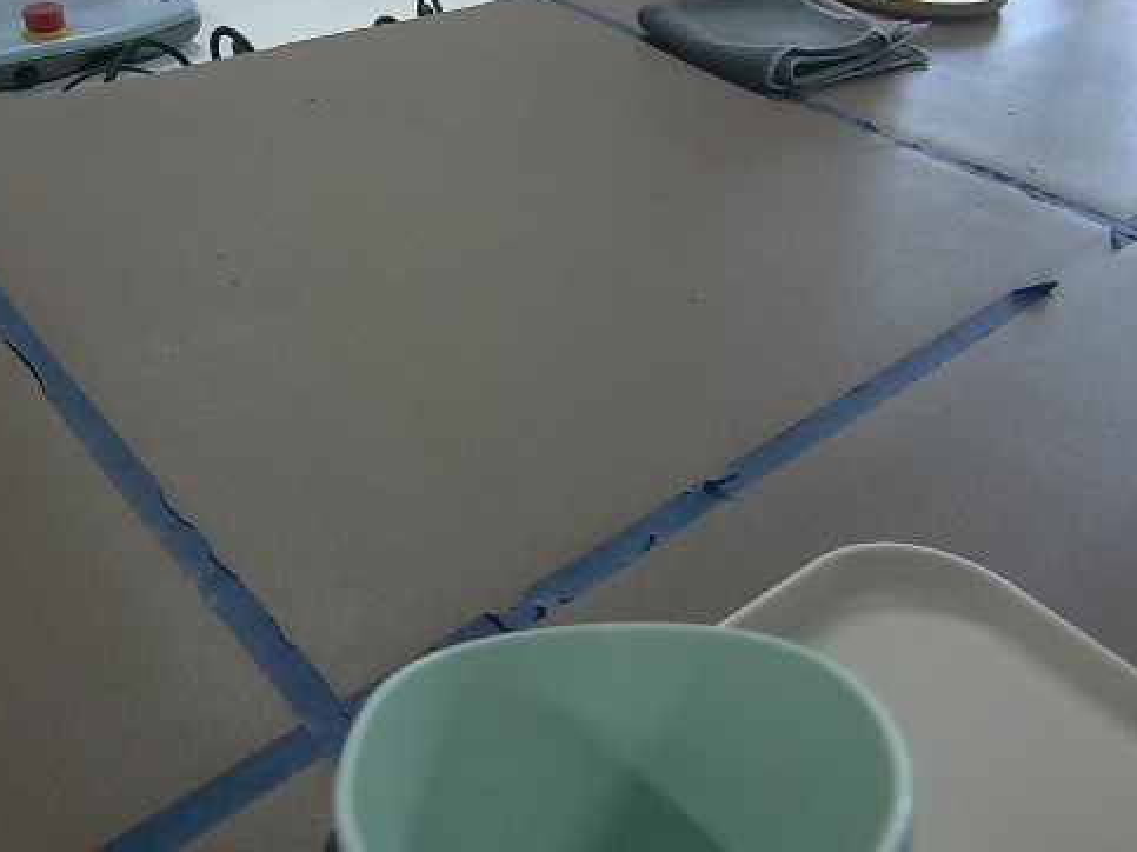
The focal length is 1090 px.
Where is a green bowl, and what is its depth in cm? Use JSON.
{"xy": [592, 735], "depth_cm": 17.7}
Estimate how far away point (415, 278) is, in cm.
41.4
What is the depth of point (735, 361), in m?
0.375
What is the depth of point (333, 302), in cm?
39.7
